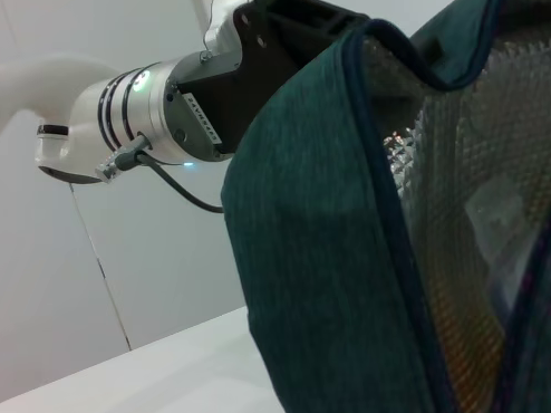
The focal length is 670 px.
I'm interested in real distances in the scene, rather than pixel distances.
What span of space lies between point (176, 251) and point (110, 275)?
5.29 inches

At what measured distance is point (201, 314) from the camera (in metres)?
1.37

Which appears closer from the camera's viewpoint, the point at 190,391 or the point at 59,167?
the point at 59,167

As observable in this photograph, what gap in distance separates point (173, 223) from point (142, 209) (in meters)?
0.07

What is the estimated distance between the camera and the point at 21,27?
124.7 centimetres

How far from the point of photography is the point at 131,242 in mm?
1323

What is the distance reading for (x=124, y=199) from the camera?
1313 mm

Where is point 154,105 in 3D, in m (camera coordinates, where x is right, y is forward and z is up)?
(-0.057, 0.320, 0.047)

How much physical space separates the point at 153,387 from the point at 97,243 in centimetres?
77.5

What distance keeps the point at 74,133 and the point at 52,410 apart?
323 millimetres

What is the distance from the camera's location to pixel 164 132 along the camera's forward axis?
0.32 m

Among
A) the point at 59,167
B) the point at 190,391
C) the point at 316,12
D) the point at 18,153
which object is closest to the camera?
the point at 316,12

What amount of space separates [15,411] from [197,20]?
2.881ft

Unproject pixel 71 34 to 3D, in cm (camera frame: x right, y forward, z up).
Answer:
(-37.5, 126.7, 31.7)

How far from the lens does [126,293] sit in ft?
4.36

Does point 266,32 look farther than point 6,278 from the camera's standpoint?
No

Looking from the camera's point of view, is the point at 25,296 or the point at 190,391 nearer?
the point at 190,391

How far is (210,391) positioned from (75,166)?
222 millimetres

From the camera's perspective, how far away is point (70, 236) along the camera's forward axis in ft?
4.25

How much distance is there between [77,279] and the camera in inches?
51.40

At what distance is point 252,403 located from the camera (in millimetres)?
479

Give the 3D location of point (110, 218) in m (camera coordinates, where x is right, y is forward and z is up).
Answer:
(-0.319, 1.311, -0.023)

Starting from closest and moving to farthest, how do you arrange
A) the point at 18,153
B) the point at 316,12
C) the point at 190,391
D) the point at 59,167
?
the point at 316,12
the point at 59,167
the point at 190,391
the point at 18,153
